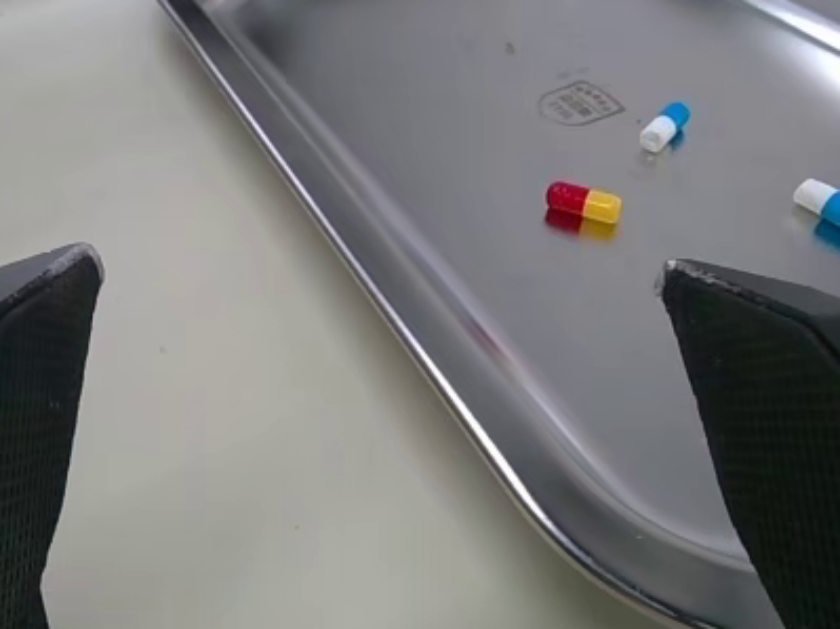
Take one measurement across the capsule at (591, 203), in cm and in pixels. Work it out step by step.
Actual size ~ 1.9 cm
Endpoints: (545, 192), (619, 210)
Size in the image = sqrt((619 - 545)**2 + (210 - 192)**2) = 76 px
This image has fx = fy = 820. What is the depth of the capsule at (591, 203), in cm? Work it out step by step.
Distance from the camera = focal length * actual size / size in the image = 820 * 1.9 / 76 = 20.5 cm
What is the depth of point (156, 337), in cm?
19.6
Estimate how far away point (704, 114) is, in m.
0.24
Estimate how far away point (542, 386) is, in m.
0.17
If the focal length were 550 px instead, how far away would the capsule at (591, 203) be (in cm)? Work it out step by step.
Distance from the camera = focal length * actual size / size in the image = 550 * 1.9 / 76 = 13.8 cm
